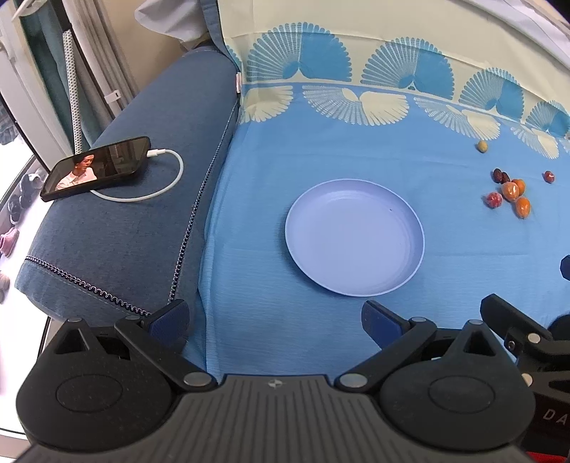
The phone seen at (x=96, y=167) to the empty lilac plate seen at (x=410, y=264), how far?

roughly 43.5 centimeters

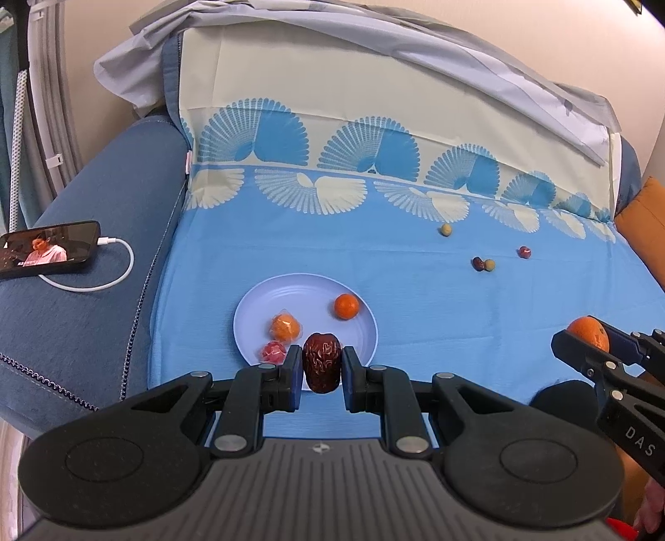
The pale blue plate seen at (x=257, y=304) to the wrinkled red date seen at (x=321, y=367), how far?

roughly 33.7 centimeters

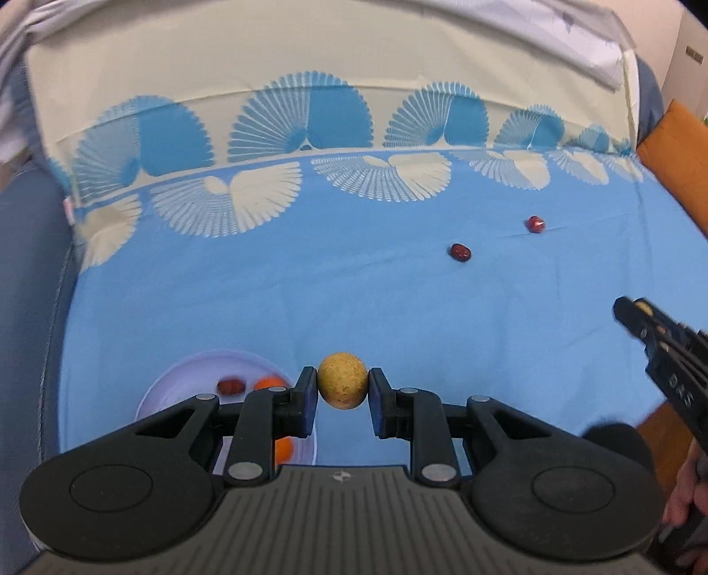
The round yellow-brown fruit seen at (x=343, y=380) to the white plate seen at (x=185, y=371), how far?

roughly 27.6 centimeters

